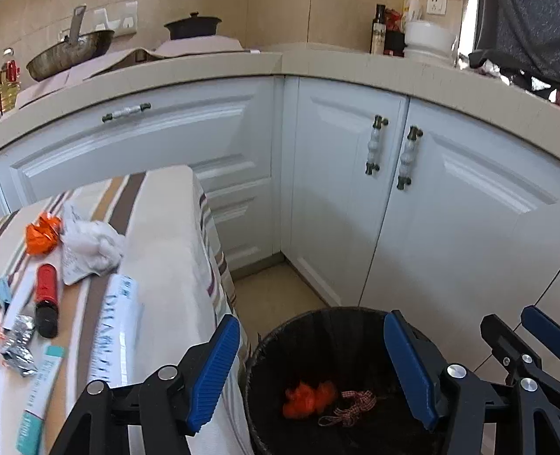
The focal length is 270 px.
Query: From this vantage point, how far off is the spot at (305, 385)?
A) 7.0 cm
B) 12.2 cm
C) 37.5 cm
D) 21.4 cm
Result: C
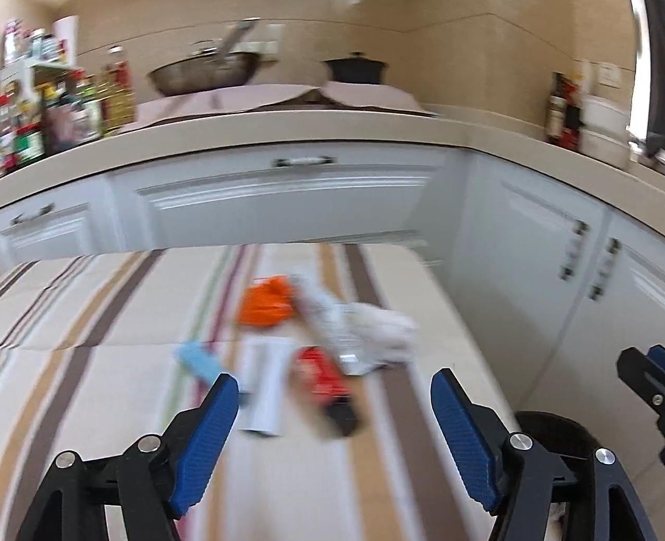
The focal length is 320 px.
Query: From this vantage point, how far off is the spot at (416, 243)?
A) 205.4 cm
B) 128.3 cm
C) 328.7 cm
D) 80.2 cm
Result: D
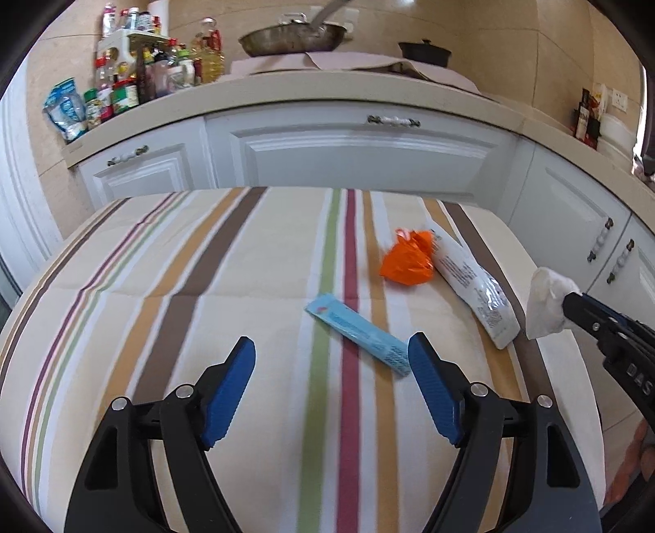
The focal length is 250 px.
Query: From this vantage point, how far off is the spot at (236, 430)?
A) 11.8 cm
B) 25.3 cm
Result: A
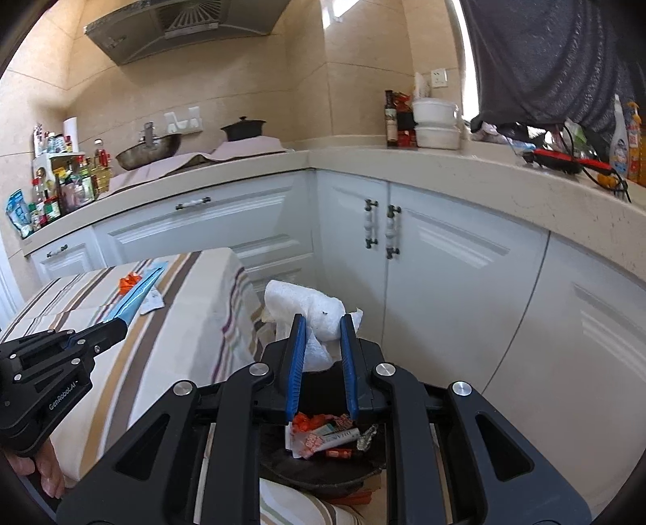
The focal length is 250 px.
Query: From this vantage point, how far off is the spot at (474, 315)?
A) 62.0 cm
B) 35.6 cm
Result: B
